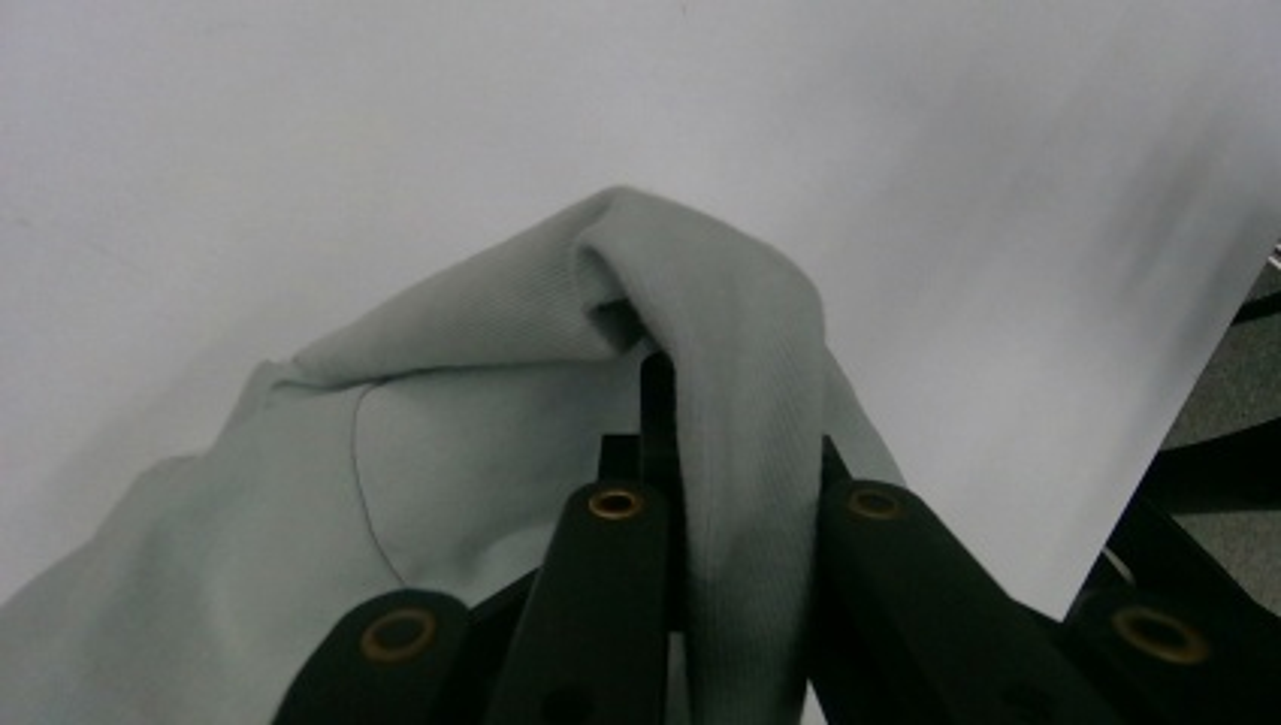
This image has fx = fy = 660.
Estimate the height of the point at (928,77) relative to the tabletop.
About 0.0 inches

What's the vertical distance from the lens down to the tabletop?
About 9.8 inches

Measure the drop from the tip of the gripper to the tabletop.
About 5.5 inches

